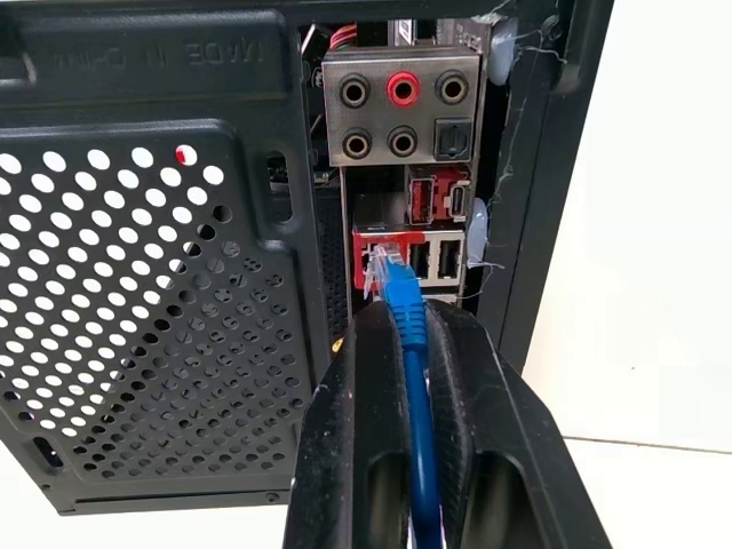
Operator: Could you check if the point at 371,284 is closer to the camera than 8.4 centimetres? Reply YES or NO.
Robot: NO
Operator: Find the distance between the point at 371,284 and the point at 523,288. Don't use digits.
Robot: five centimetres
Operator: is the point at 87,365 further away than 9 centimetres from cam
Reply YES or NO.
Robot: YES
